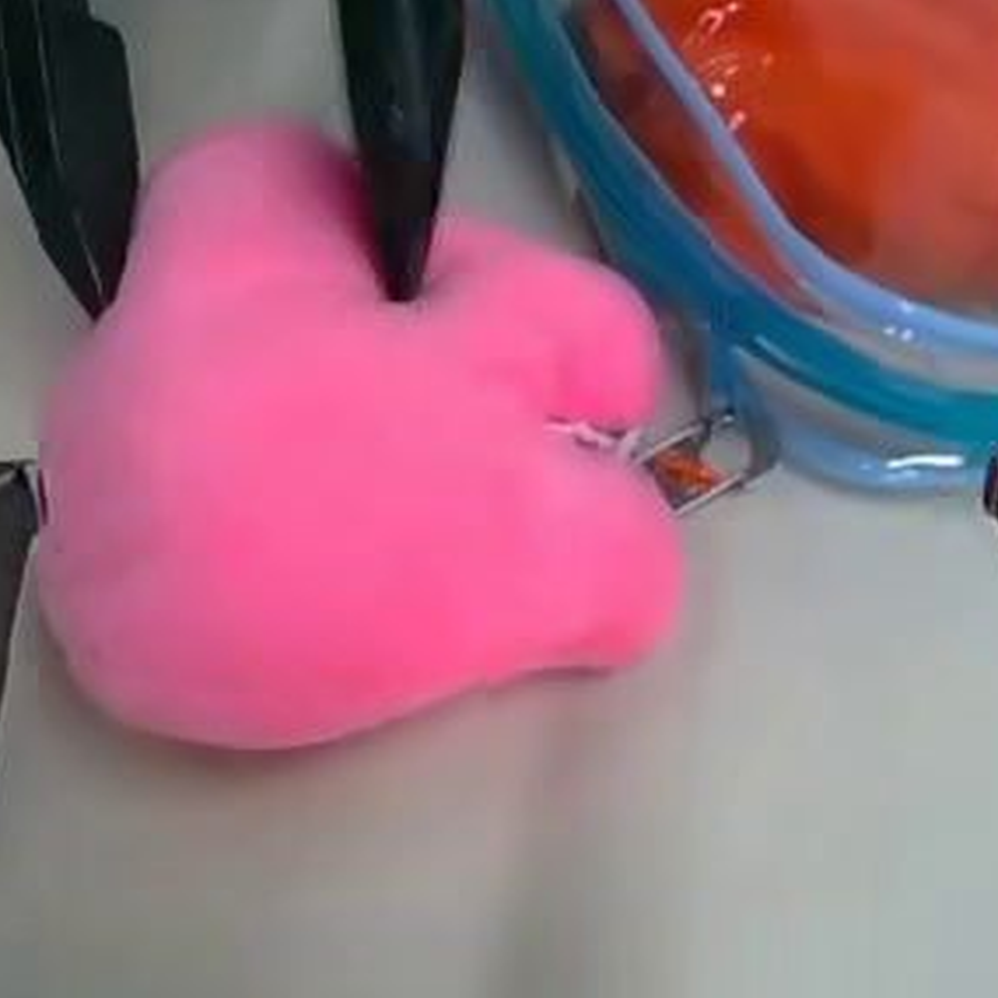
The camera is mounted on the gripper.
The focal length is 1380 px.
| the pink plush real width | 6.9 centimetres |
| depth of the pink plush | 16.6 centimetres |
